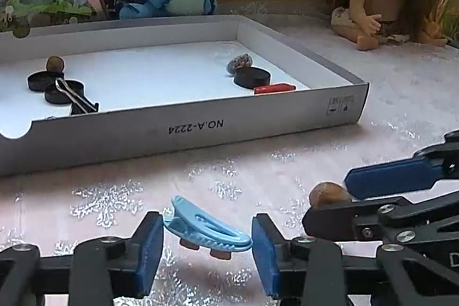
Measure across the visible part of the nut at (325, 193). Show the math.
Physical span ≈ 2.1 cm
Endpoints: (308, 197), (346, 189)
Span in the image = √((346 − 308)² + (197 − 189)²) = 39 px
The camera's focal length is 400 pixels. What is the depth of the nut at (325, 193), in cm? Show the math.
Distance = focal length × physical span / span in the image = 400 × 2.1 / 39 = 21.5 cm
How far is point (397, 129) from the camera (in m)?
0.315
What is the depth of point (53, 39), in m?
0.398
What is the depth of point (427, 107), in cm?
36.7
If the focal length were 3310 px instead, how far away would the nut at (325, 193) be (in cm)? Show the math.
Distance = focal length × physical span / span in the image = 3310 × 2.1 / 39 = 178.2 cm
